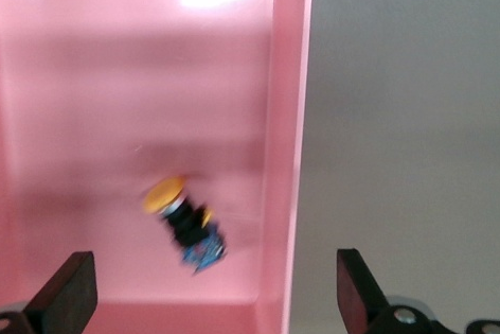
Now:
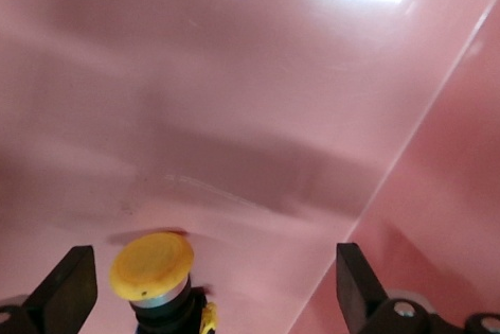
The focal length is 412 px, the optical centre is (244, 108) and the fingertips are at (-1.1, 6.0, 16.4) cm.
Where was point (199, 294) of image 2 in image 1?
[203, 209]
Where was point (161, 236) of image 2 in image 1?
[166, 180]
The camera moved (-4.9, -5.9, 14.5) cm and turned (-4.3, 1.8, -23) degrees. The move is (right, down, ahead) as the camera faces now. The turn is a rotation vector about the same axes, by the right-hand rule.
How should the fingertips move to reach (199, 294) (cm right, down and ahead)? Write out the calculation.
In image 1: (203, 209)
Lens distortion: small
With the camera's turn undone = (203, 209) rotated by (4.3, -1.8, 23) degrees = (161, 152)
Parallax in y = 152 - 294 = -142 px
Pixels from centre = 152 - 108 = 44 px
Depth = (focal length × move down - pixels from centre × move ahead) / parallax = (412 × (-5.9) - 44 × 14.5) / (-142) = (-2430.8 - 638) / (-142) = -3068.8 / (-142) = 21.6 cm
Right of the camera = (x - centre x) × depth / focal length = (199 - 244) × 21.6 / 412 = -2.4 cm
Down from the camera = (y - centre y) × depth / focal length = (294 - 108) × 21.6 / 412 = 9.8 cm
Offset = (right, down, depth) - fingertips = (-2.4, 9.8, 21.6) - (-1.1, 6.0, 16.4) = (-1.3, 3.8, 5.2) cm
Between the fingers? no
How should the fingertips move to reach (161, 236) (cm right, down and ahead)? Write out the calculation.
In image 1: (166, 180)
Lens distortion: small
With the camera's turn undone = (166, 180) rotated by (4.3, -1.8, 23) degrees = (138, 111)
Parallax in y = 111 - 236 = -125 px
Pixels from centre = 111 - 108 = 3 px
Depth = (focal length × move down - pixels from centre × move ahead) / parallax = (412 × (-5.9) - 3 × 14.5) / (-125) = (-2430.8 - 43.5) / (-125) = -2474.3 / (-125) = 19.8 cm
Right of the camera = (x - centre x) × depth / focal length = (161 - 244) × 19.8 / 412 = -4.0 cm
Down from the camera = (y - centre y) × depth / focal length = (236 - 108) × 19.8 / 412 = 6.2 cm
Offset = (right, down, depth) - fingertips = (-4.0, 6.2, 19.8) - (-1.1, 6.0, 16.4) = (-2.9, 0.2, 3.4) cm
Between the fingers? no
